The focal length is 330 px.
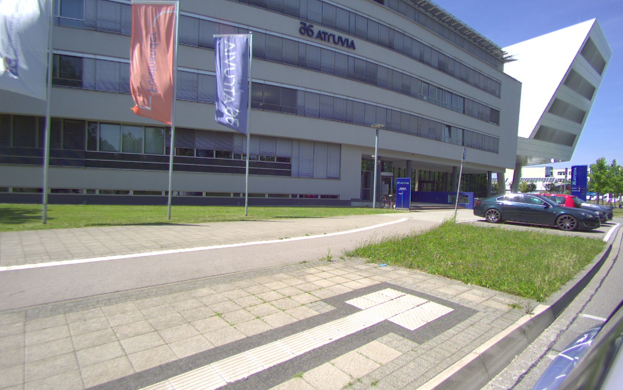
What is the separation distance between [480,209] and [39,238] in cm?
1663

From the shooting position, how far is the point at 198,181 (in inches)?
817

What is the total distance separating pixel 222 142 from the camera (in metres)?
21.3

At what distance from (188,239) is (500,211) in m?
14.1

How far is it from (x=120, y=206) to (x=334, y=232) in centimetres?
1216

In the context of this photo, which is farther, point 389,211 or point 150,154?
point 150,154

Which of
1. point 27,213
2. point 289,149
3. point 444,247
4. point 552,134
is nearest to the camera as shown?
point 444,247

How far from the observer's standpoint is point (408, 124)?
94.6ft

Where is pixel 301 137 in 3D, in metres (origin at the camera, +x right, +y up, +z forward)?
(-0.69, 3.95, 23.20)

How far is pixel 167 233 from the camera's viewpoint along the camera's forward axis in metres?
7.72

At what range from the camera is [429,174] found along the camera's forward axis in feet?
225

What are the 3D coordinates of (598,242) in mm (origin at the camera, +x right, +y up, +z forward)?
(7279, -1165, 8392)

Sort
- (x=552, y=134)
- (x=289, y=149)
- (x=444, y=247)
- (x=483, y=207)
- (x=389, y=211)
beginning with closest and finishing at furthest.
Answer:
(x=444, y=247) < (x=483, y=207) < (x=389, y=211) < (x=289, y=149) < (x=552, y=134)

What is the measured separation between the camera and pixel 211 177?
21.1m

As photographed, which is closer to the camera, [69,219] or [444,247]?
[444,247]

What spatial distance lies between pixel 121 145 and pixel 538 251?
20.9 meters

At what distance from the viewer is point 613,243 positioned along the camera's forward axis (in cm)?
934

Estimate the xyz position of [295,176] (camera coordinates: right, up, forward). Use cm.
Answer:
(-115, 127, 2356)

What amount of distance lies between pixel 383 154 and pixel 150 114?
68.6 feet

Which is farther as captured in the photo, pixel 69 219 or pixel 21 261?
pixel 69 219

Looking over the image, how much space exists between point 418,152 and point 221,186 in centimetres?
1807

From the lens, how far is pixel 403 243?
7.25 metres

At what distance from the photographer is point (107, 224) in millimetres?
8791
